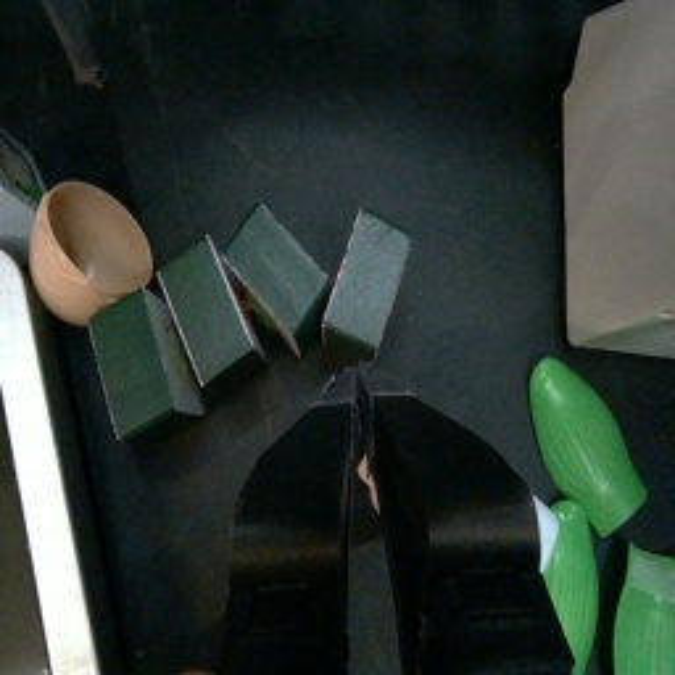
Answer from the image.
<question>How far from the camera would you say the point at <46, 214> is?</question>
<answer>14.4 cm</answer>
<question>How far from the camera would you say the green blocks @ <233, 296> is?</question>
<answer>14.6 cm</answer>
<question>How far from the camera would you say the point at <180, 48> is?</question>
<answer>20.4 cm</answer>
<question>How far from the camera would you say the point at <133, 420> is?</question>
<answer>14.0 cm</answer>
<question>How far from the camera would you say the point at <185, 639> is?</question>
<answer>16.2 cm</answer>
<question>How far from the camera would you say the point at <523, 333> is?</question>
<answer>18.0 cm</answer>
